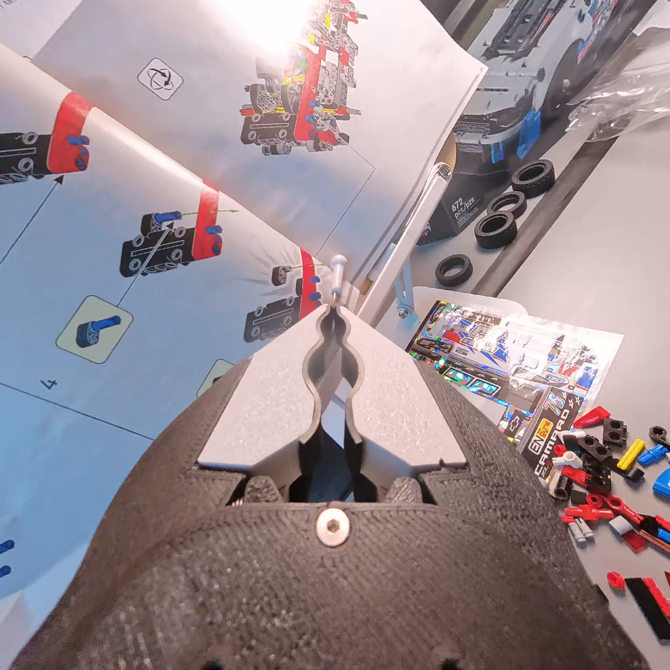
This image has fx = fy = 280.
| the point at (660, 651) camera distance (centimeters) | 14.5 |
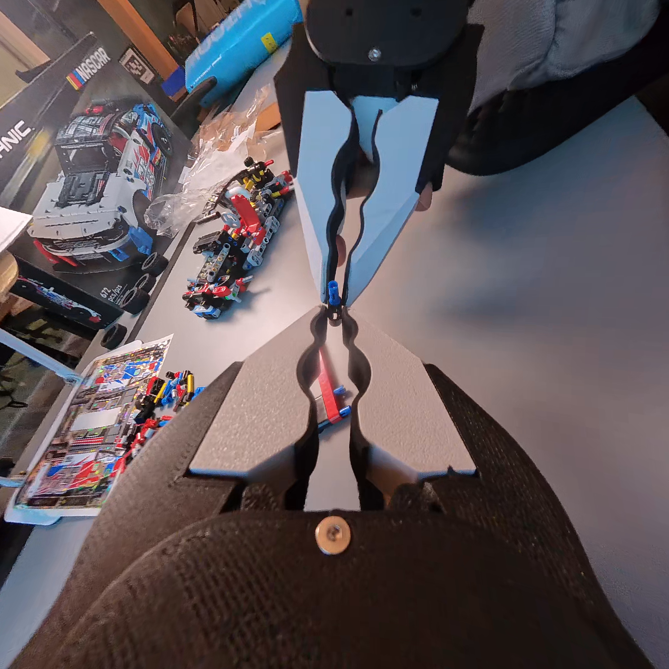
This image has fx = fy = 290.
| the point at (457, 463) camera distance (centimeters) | 6.6 |
